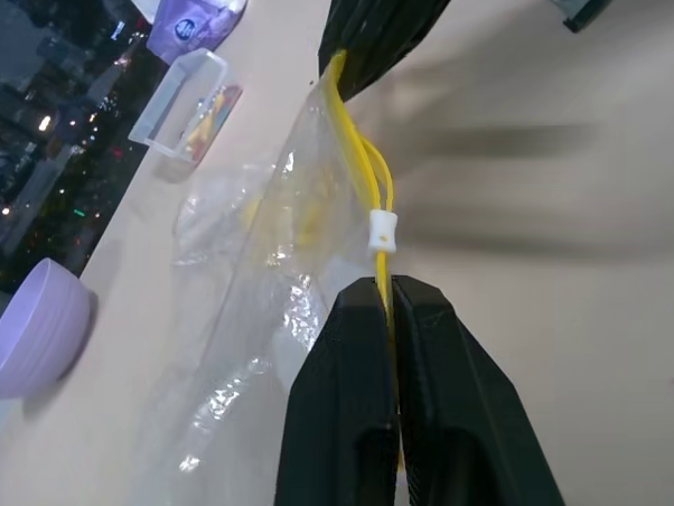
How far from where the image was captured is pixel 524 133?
156 mm

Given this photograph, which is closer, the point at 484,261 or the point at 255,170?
the point at 484,261

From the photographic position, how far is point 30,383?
14.84 inches

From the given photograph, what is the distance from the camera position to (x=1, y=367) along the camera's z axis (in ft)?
1.159

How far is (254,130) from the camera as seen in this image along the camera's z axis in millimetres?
338

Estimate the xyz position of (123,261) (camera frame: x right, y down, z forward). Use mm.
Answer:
(-208, 8, 434)

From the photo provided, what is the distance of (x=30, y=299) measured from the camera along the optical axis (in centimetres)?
43.3

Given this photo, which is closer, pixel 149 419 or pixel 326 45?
pixel 326 45

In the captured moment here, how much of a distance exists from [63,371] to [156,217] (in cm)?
16.0

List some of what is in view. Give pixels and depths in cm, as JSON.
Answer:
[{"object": "white slider", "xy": [382, 230], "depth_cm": 10.0}]

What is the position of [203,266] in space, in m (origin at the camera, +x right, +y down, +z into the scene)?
(-0.087, 0.009, 0.292)

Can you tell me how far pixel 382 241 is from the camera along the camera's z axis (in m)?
0.099

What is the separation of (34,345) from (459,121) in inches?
14.89

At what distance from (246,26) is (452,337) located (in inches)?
20.22

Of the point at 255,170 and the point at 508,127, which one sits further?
the point at 255,170

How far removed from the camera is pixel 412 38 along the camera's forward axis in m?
0.135

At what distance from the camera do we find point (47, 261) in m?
0.423

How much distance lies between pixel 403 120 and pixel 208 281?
0.154 metres
